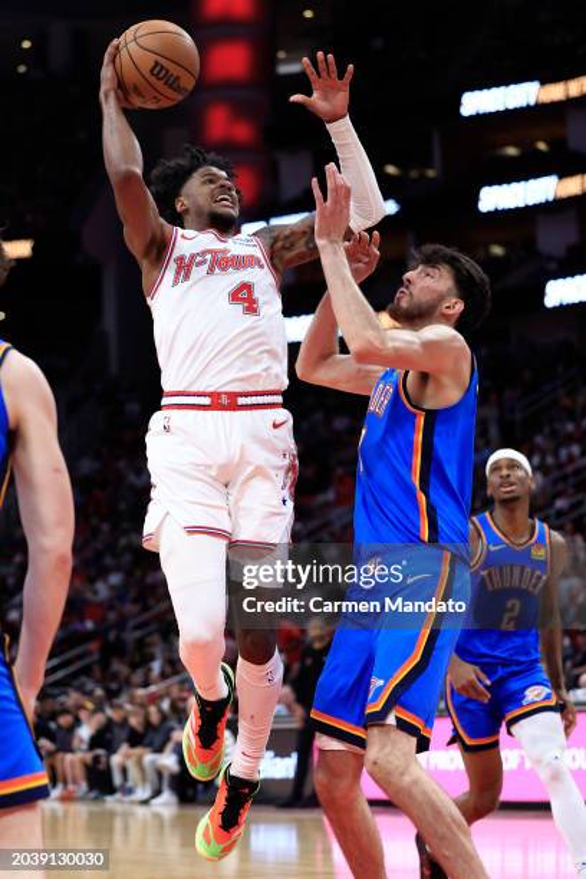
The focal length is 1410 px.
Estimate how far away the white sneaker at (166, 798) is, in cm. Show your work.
Edge pixels: (150, 801), (178, 801)
Real span across the view ≈ 35.0 cm
Apparent span = 178 - 150 = 28 px
Distance = focal length · real span / apparent span = 1410 · 35.0 / 28 = 1762.5 cm
